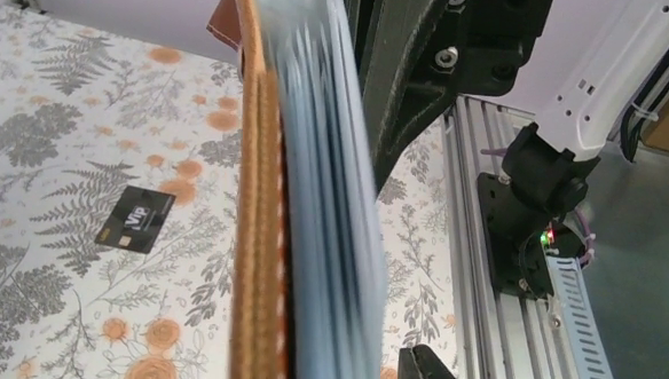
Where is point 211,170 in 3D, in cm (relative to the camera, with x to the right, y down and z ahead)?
(-14.4, -2.3, 58.5)

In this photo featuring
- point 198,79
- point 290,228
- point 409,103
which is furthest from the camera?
point 198,79

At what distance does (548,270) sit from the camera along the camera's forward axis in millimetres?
569

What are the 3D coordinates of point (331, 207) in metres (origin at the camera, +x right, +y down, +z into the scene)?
(0.000, 0.002, 0.066)

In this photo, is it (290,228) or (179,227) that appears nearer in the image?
(290,228)

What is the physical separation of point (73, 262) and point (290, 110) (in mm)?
458

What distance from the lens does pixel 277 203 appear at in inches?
2.53

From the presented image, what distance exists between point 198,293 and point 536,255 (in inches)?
15.06

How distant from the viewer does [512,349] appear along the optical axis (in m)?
0.49

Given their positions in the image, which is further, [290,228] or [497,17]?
[497,17]

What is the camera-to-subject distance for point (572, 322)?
0.53 metres

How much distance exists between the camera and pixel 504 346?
49.5 cm

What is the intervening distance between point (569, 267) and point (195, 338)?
43.8 cm

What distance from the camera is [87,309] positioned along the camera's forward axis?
427mm

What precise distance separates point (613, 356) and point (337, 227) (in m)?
0.56

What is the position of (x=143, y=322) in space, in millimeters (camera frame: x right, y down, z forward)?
(-165, 115, 429)

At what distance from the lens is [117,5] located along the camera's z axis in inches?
31.55

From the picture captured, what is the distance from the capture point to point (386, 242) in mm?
562

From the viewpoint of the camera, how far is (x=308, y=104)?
7.1 centimetres

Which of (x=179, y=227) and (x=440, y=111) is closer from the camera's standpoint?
(x=440, y=111)

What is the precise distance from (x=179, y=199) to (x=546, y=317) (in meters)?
0.42

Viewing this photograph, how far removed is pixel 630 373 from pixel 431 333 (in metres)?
0.22

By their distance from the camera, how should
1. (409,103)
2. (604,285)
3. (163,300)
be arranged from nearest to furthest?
1. (409,103)
2. (163,300)
3. (604,285)
